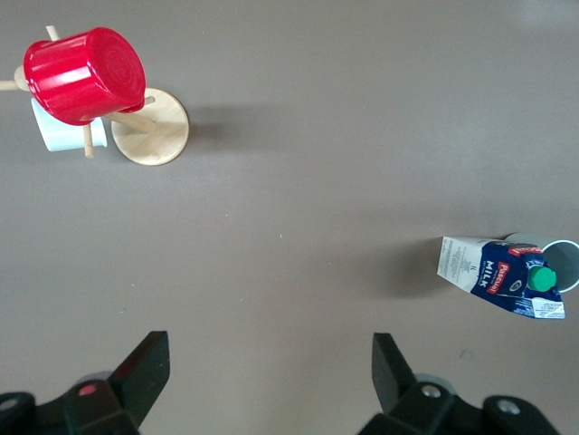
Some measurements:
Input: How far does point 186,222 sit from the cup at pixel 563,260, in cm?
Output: Around 63.3 cm.
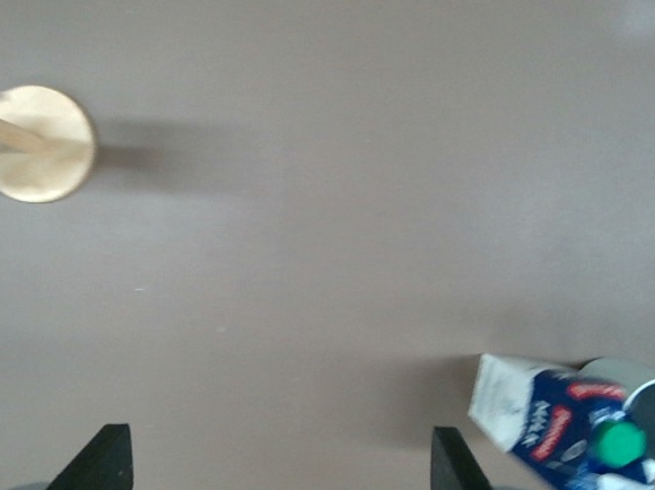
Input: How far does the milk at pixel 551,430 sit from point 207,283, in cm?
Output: Around 36.1 cm.
